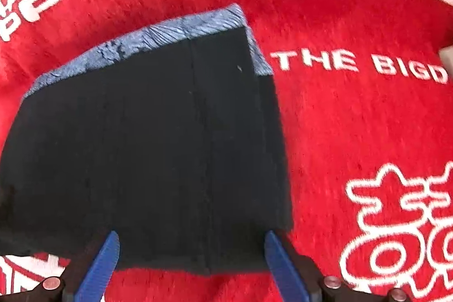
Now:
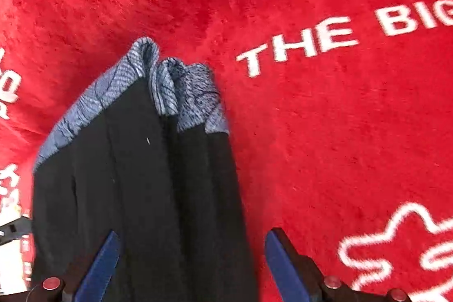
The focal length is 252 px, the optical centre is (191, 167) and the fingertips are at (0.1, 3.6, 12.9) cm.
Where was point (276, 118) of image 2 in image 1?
[301, 99]
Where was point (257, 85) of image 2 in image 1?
[287, 75]
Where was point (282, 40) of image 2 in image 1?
[309, 53]
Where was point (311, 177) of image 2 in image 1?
[325, 140]
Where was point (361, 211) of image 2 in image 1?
[360, 164]
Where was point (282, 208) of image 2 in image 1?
[305, 156]
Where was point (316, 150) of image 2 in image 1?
[329, 124]
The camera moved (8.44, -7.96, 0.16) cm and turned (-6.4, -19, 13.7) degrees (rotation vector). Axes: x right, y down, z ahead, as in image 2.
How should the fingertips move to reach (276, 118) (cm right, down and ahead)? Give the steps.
Same point in image 1: (301, 99)
Lens distortion: too large to triangulate
Estimated depth: about 15.5 cm
Right of the camera: about 5.5 cm
Down from the camera: about -3.2 cm
Offset = (right, down, depth) - fingertips = (5.5, -3.2, 15.5) - (0.1, 3.6, 12.9) = (5.4, -6.8, 2.6) cm
Between the fingers? no
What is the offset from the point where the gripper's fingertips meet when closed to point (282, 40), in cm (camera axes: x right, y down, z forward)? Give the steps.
Same point in image 1: (309, 53)
Lens distortion: too large to triangulate
Estimated depth: about 15.6 cm
Right of the camera: about 6.6 cm
Down from the camera: about -9.1 cm
Offset = (right, down, depth) - fingertips = (6.6, -9.1, 15.6) - (0.1, 3.6, 12.9) = (6.5, -12.7, 2.7) cm
Between the fingers? no
